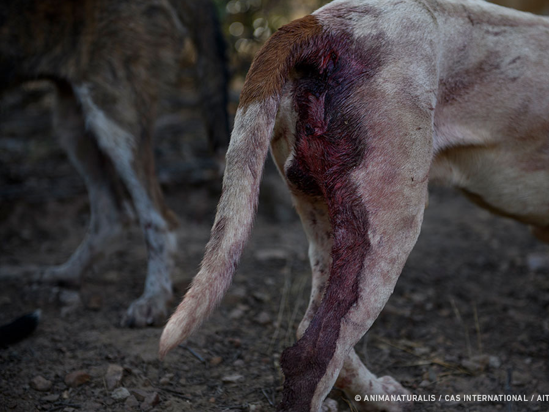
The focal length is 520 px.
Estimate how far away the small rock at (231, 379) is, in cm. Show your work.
Opposite edges: (221, 381), (243, 376)
Actual span: about 10.4 cm
Span in pixels = sqrt((243 - 221)^2 + (381 - 376)^2) = 23 px
Distance from the camera = focal length * actual span / span in pixels = 520 * 10.4 / 23 = 235.1 cm
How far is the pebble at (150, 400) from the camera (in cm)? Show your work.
Opposite edges: (140, 409), (159, 394)
Actual span: about 9.9 cm
Span in pixels = sqrt((159 - 140)^2 + (409 - 394)^2) = 24 px
Distance from the camera = focal length * actual span / span in pixels = 520 * 9.9 / 24 = 214.5 cm
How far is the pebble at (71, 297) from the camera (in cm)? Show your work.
Opposite edges: (59, 297), (80, 297)
Actual span: about 13.3 cm
Span in pixels = 80 - 59 = 21 px
Distance from the camera = focal length * actual span / span in pixels = 520 * 13.3 / 21 = 329.3 cm
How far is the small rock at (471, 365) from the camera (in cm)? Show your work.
Opposite edges: (462, 367), (484, 365)
Actual span: about 11.4 cm
Span in pixels = sqrt((484 - 462)^2 + (367 - 365)^2) = 22 px
Distance from the camera = focal length * actual span / span in pixels = 520 * 11.4 / 22 = 269.5 cm
